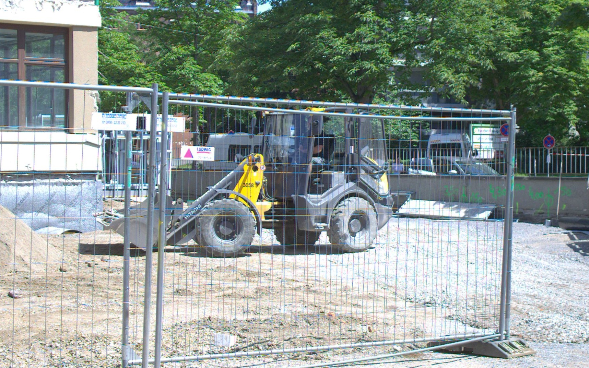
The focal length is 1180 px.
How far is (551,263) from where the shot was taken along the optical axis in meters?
18.0

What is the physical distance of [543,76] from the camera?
52.8 meters

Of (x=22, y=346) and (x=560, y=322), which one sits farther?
(x=560, y=322)

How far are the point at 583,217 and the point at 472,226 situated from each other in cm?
352

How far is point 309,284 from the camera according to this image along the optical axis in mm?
15645

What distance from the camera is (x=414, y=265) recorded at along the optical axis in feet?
58.8

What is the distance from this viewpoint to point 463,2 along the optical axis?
3656 cm

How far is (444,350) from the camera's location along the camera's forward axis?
32.3 feet

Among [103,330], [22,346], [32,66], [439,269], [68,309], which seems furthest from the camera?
[32,66]

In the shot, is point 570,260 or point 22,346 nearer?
point 22,346

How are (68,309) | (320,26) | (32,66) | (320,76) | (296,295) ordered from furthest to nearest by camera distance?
(320,76), (320,26), (32,66), (296,295), (68,309)

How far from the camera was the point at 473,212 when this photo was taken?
101ft

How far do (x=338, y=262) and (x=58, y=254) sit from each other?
4.31 m

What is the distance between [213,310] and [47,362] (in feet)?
10.6

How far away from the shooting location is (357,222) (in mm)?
19841

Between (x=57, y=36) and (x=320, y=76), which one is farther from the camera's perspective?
(x=320, y=76)

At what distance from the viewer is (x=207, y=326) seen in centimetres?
1062

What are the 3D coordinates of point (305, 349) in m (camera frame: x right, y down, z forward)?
(0.09, 1.32, 9.42)

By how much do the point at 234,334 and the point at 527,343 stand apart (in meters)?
2.68

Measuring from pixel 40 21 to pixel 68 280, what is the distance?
13.9 m

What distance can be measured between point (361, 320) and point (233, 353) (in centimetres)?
274

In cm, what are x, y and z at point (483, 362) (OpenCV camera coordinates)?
(152, 143, 950)

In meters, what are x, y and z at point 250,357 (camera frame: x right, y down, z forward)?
(-0.34, 1.33, 9.05)
